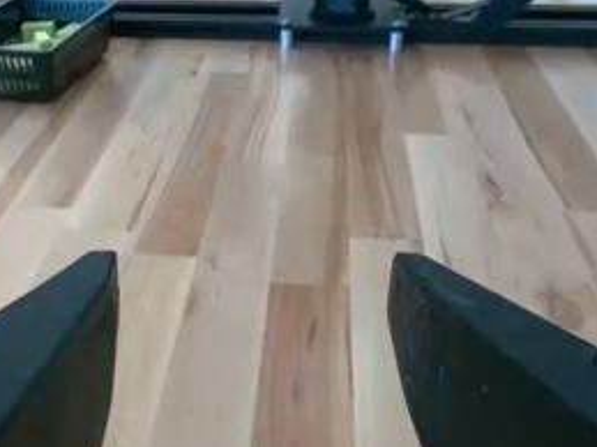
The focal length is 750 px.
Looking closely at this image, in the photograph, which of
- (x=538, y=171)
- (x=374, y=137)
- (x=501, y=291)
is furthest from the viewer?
(x=374, y=137)

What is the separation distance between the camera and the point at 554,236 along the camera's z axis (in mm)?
475

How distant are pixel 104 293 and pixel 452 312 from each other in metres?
0.041

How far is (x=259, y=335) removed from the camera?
38.9 centimetres

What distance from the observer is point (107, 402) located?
0.312 ft

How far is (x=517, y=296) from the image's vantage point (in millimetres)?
424

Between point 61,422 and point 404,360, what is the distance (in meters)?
0.050

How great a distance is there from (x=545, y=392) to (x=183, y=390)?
0.977 ft

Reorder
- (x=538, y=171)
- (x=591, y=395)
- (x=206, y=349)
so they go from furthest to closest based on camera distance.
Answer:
(x=538, y=171)
(x=206, y=349)
(x=591, y=395)

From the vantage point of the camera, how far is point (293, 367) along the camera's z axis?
372 millimetres

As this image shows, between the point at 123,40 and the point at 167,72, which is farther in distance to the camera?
the point at 123,40

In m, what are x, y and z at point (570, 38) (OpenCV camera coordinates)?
(0.262, -0.182, 0.752)

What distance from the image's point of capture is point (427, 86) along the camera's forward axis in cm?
66.4

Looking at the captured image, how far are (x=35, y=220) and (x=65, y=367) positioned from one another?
422mm

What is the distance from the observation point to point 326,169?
1.756 feet

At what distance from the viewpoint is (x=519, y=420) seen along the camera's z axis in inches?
3.11

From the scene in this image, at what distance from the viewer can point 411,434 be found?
1.123 ft

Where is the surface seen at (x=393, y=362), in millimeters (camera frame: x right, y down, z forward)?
(44, 67, 378)

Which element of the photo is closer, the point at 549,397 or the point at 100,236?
the point at 549,397

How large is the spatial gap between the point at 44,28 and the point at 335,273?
437 millimetres

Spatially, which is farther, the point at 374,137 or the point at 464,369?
the point at 374,137

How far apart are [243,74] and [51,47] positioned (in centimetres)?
17.4

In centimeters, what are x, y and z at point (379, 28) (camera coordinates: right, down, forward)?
(7.7, -19.2, 73.8)
